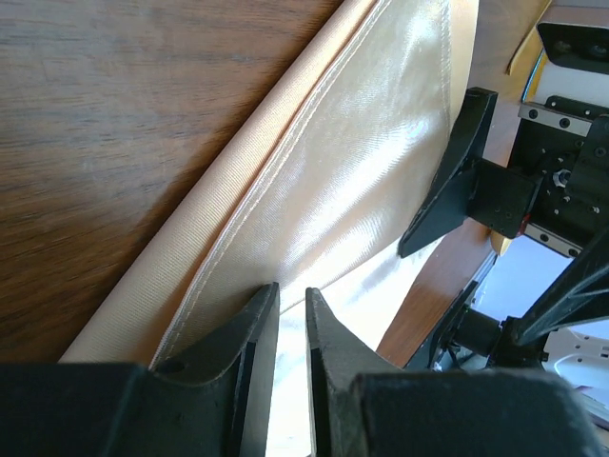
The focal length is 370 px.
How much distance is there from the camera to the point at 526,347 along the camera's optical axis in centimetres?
51.8

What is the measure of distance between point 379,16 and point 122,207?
0.12 m

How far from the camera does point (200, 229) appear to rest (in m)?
0.11

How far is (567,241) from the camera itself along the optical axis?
249mm

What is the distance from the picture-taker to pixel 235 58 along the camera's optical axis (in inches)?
3.94

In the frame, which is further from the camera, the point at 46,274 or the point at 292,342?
the point at 292,342

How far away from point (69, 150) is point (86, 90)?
0.042ft

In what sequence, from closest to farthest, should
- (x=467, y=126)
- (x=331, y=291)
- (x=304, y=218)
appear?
(x=304, y=218), (x=331, y=291), (x=467, y=126)

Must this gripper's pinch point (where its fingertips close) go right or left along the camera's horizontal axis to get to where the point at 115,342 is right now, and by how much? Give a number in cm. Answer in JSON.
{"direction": "left", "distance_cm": 4.3}

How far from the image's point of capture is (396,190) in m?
0.21

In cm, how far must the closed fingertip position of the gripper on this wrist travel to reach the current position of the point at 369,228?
7.3

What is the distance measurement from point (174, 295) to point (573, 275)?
19.8 cm

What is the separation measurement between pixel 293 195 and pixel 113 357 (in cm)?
7.6

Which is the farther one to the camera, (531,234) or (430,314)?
(430,314)

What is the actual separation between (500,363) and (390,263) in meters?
0.40

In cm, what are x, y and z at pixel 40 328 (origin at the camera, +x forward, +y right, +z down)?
(8.5, -6.2, 2.2)

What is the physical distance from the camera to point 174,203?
10.2 centimetres

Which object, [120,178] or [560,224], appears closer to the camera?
[120,178]

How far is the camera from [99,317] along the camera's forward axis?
0.09 m

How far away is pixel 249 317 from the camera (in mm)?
104

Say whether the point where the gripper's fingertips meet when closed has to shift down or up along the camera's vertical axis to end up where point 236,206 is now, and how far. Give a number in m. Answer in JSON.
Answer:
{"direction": "up", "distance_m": 0.032}

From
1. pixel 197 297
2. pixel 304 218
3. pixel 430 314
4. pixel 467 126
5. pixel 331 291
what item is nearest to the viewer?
pixel 197 297

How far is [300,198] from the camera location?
0.14 m

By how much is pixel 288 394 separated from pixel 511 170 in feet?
0.70

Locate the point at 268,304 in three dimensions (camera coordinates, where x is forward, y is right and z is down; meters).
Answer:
(0.119, -0.013, 0.023)

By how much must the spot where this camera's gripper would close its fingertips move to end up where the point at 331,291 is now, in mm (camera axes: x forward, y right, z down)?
(49, 19, 7)

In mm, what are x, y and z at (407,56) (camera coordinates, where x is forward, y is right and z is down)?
(167, 44, -79)
